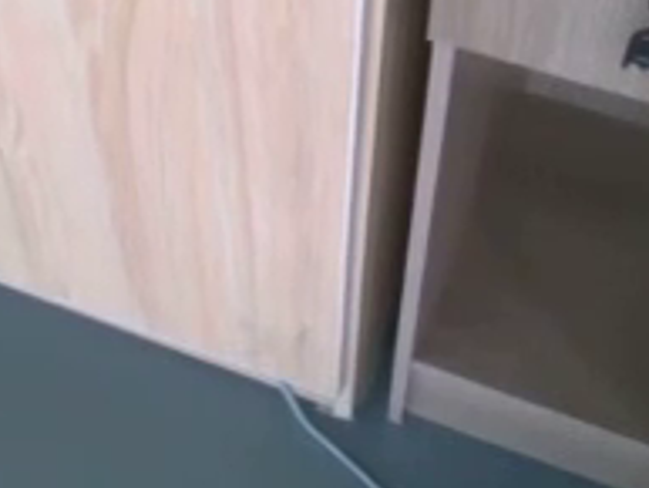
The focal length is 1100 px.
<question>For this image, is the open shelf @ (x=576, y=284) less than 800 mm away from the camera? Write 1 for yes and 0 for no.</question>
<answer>0</answer>
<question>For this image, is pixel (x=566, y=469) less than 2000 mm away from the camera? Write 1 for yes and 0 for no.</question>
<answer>1</answer>
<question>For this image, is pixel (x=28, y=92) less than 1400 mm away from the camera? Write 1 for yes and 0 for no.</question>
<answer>1</answer>
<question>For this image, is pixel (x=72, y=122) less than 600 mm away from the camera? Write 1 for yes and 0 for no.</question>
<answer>0</answer>
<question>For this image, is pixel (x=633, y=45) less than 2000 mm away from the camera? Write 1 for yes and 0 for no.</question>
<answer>1</answer>
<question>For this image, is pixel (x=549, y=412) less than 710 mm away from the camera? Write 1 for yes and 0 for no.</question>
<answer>0</answer>
